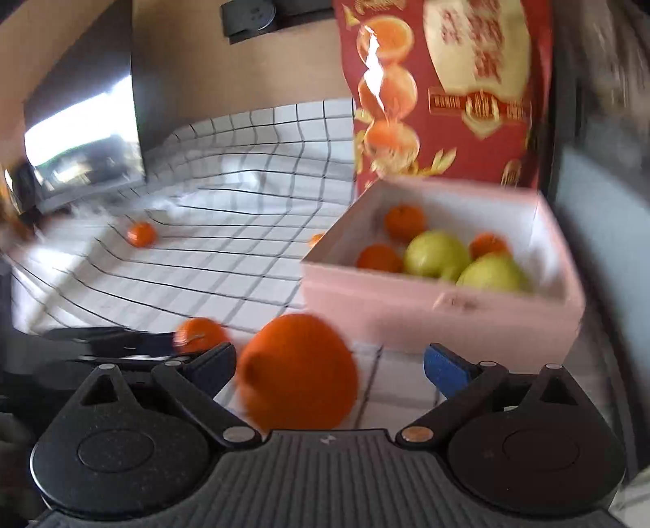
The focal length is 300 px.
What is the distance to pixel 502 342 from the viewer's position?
0.172m

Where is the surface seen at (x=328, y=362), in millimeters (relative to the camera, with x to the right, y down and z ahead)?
(0, 36, 118)

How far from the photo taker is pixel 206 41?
0.409 meters

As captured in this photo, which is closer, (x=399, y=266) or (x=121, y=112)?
(x=399, y=266)

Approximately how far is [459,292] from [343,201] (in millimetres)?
316

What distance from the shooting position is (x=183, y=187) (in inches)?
20.78

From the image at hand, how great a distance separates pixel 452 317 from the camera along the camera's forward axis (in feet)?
0.582

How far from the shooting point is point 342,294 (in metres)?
0.206

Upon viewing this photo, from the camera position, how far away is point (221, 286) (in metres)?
0.318

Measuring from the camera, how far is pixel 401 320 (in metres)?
0.197

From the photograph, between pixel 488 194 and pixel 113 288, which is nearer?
pixel 488 194

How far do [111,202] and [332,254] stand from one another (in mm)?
692

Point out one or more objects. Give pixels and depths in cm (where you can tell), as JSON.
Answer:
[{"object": "pink box", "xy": [406, 317], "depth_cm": 19.4}, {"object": "dark screen", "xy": [81, 134]}, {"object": "large orange", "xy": [297, 374], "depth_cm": 11.2}]

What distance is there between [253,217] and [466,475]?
0.465 m

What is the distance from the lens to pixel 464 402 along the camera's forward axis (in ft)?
0.217

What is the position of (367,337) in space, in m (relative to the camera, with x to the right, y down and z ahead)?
(0.030, 0.048, 0.222)

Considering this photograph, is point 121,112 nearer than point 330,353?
No

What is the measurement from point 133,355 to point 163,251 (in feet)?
0.854
